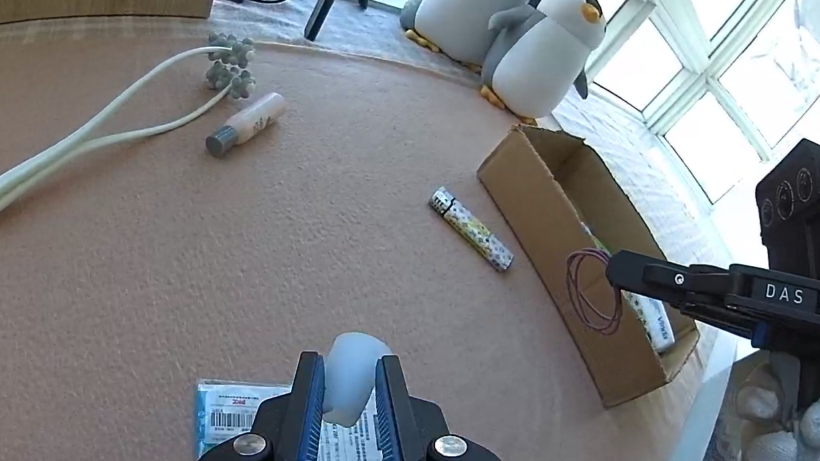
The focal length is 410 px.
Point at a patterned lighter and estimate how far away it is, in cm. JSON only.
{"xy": [470, 228], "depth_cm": 30.9}
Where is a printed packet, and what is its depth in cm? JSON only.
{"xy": [238, 413], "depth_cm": 17.1}
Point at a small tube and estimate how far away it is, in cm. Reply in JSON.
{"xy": [246, 120], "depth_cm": 25.8}
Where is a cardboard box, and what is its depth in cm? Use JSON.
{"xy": [555, 215], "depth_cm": 30.7}
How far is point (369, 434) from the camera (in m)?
0.190
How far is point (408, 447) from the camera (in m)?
0.082
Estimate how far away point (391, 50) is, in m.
0.477
